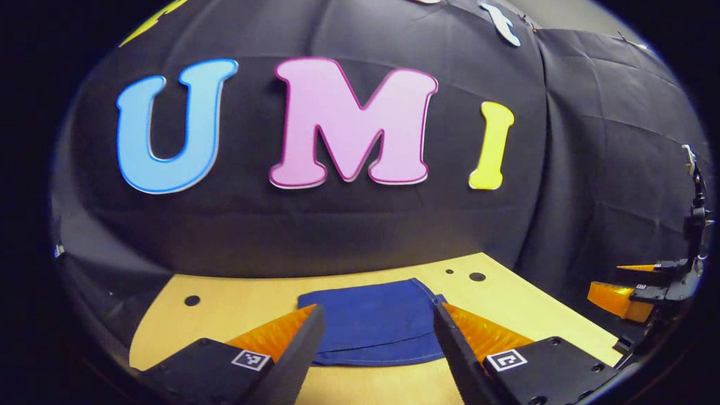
- Looking from the camera, how much further away is the spot at 547,185 than the spot at 464,323? Tell me briefly.
- 563 millimeters behind.
- From this vantage point, how far off is the spot at 527,299? Tell me briefly.
- 453 millimeters.
- Let me check the distance from the spot at 419,162 to the spot at 435,175. Tell me briefly.
- About 60 millimeters, straight-line.
- How far from the spot at 547,185 is the spot at 244,345? Answer in a sentence.
- The distance is about 1010 millimeters.
- How big is the depth gap between the spot at 410,237 and the spot at 419,162? Answer in a sentence.
- The spot at 410,237 is farther by 80 millimeters.
- How much is the distance from the spot at 410,237 to the spot at 464,323? Tell me briefly.
- Approximately 478 millimeters.
- Does the spot at 435,175 lie beyond 600 millimeters of the camera? Write 1 for yes and 0 for no.
- 0
- From the camera, how far is the spot at 244,345? Tell me briefly.
- About 77 millimeters from the camera.
